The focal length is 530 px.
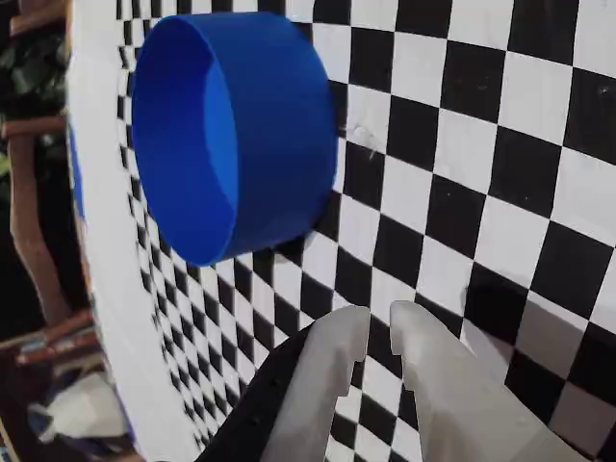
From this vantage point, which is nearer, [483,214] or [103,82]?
[483,214]

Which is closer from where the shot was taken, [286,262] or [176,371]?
[286,262]

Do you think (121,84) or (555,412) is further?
(121,84)

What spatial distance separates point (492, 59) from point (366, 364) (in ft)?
0.41

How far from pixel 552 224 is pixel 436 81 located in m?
0.05

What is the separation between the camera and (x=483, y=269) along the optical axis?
0.15 m

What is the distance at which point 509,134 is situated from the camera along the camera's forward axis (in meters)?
0.13

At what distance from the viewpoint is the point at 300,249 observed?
0.22m

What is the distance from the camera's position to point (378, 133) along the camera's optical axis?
0.17 metres

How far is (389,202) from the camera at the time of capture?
171 millimetres

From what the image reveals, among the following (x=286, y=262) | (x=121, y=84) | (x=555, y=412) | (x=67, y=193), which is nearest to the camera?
(x=555, y=412)

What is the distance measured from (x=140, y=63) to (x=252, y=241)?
9.9 centimetres

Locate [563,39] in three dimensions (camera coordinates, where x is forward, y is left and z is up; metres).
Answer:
(0.111, -0.053, 0.046)

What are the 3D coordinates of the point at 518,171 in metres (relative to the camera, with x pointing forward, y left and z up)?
(0.132, -0.045, 0.015)

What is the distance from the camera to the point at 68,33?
475 mm

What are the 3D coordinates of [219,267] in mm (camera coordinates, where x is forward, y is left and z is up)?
(282, 69, -22)

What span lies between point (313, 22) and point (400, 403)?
0.477 ft

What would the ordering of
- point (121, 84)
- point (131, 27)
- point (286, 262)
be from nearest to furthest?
point (286, 262) < point (131, 27) < point (121, 84)

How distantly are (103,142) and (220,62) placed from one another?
0.31 metres

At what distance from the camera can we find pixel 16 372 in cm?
109.2

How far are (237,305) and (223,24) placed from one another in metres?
0.16

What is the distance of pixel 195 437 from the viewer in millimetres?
418

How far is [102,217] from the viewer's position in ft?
1.54
